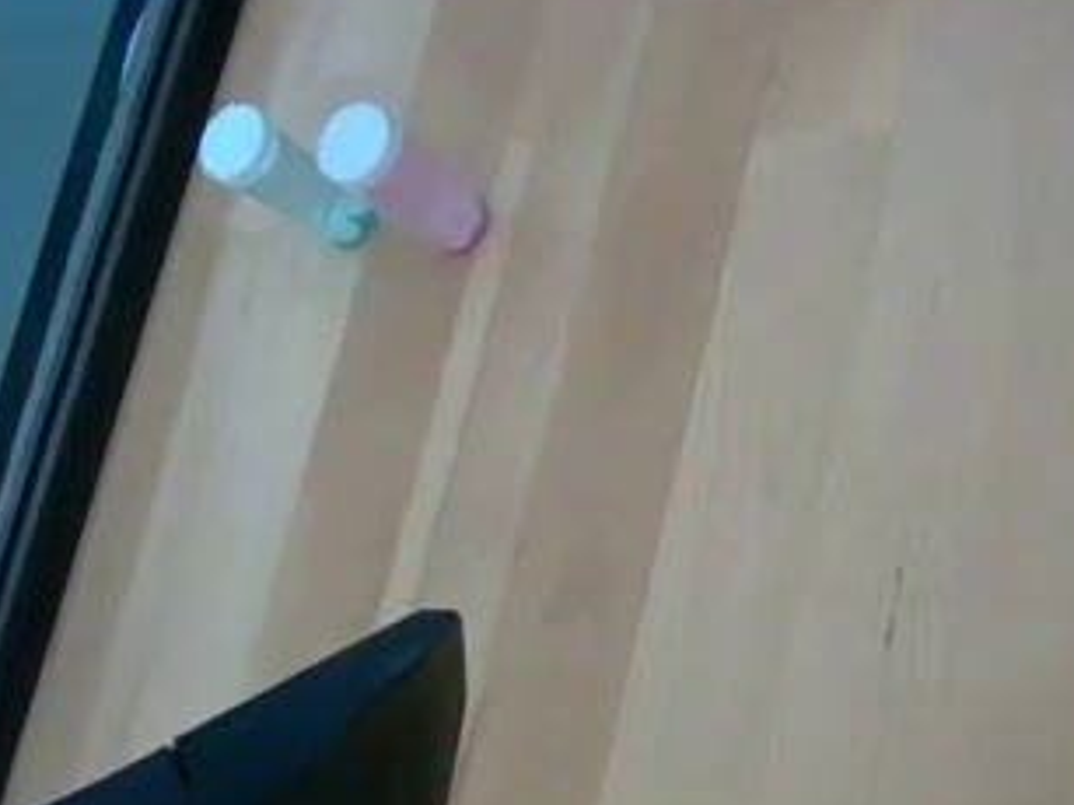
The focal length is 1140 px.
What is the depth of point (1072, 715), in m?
0.293
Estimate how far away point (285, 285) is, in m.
0.429
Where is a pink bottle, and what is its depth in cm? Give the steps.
Pixel: (421, 190)
Edges: (326, 121), (480, 236)
Apparent size = √((480 − 326)² + (236 − 121)²) = 192 px
Physical size ≈ 6.5 cm
Distance from the camera = focal length × physical size ÷ apparent size = 1140 × 6.5 ÷ 192 = 38.6 cm
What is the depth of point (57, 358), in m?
0.442
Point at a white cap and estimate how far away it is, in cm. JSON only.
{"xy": [358, 148], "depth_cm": 34.5}
